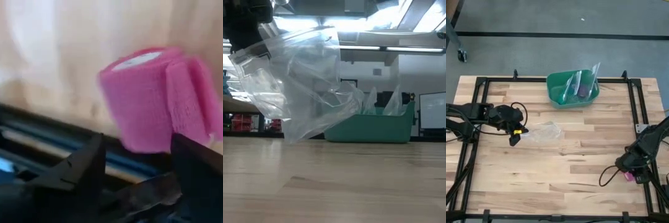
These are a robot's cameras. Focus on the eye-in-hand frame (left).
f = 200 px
Q: What move in the plane normal to the approach direction makes the tool tip face the pink bandage roll at 155,100 head-on? Round it. Say it as you would aloud.
A: right: one centimetre; up: two centimetres
Q: Could you estimate how far the pink bandage roll at 155,100 is from the camera? Round it. Say it as you would aloud.
A: eleven centimetres
